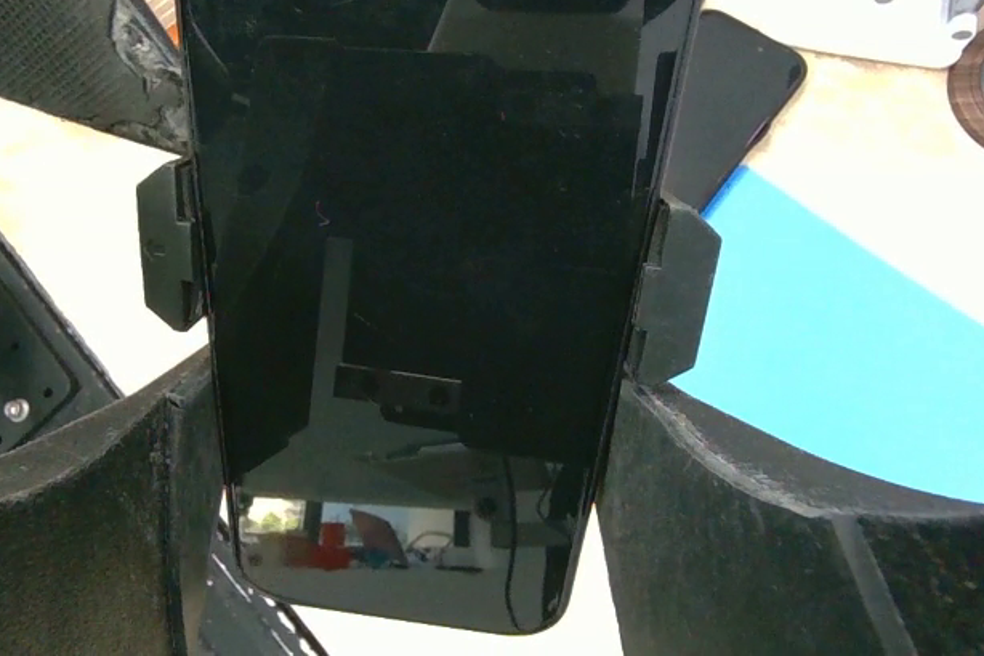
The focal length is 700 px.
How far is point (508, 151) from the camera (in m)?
0.102
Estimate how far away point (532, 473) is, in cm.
12.5
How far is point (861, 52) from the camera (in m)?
0.400
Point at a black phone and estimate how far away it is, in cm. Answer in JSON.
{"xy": [439, 31], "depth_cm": 9.6}
